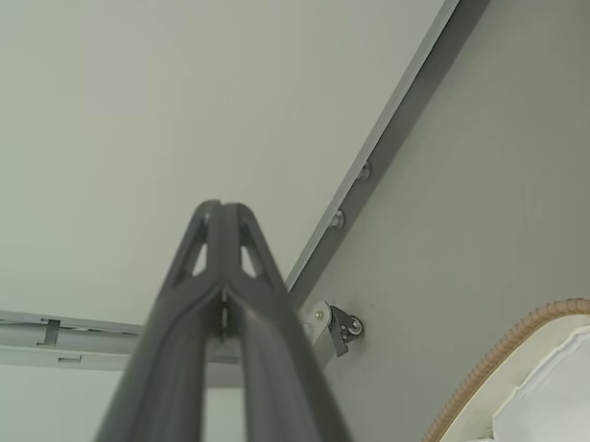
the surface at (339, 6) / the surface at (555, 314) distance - 420 millimetres
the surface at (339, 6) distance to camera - 597 millimetres
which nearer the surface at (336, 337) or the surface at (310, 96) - the surface at (310, 96)
